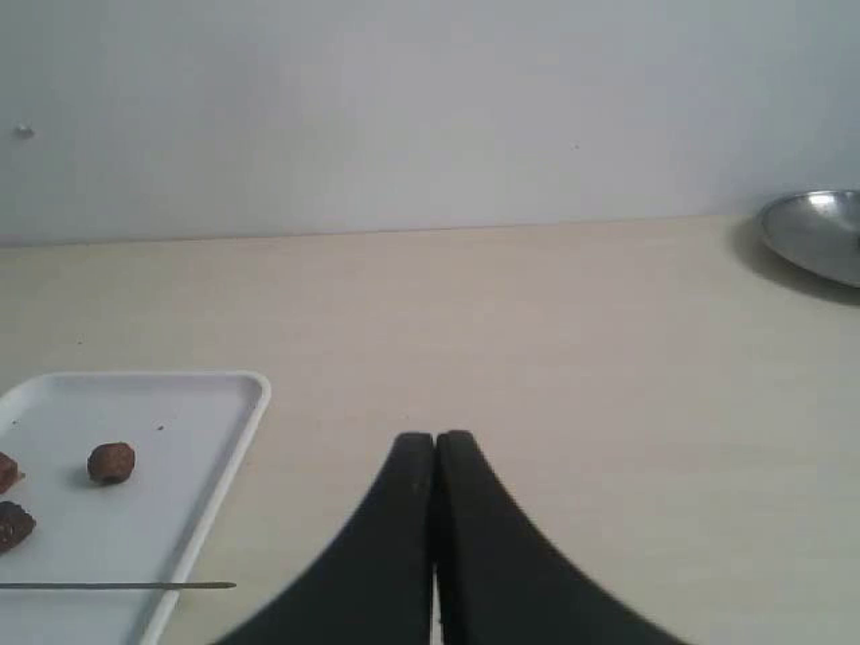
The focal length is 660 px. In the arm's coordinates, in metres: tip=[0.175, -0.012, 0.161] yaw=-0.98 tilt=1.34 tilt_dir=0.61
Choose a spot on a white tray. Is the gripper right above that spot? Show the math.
White tray: pixel (139, 530)
Going straight down, the gripper lands: below the picture
Gap right in the picture ≈ -0.170 m
Gap up in the picture ≈ 0.154 m
Picture right, in the arm's axes = (cos(yaw), sin(yaw)) = (cos(-0.98), sin(-0.98)) = (0.557, -0.830)
Picture up, in the arm's axes = (-sin(yaw), cos(yaw)) = (0.830, 0.557)
Move = gap right * picture right + gap up * picture up = -0.170 * (0.557, -0.830) + 0.154 * (0.830, 0.557) = (0.033, 0.227) m
Goal = tip + move = (0.175, -0.012) + (0.033, 0.227) = (0.208, 0.215) m
Distance to move = sqrt(0.033^2 + 0.227^2) = 0.229 m
Lined up (within 0.02 m)? 0.229 >= 0.02, so no
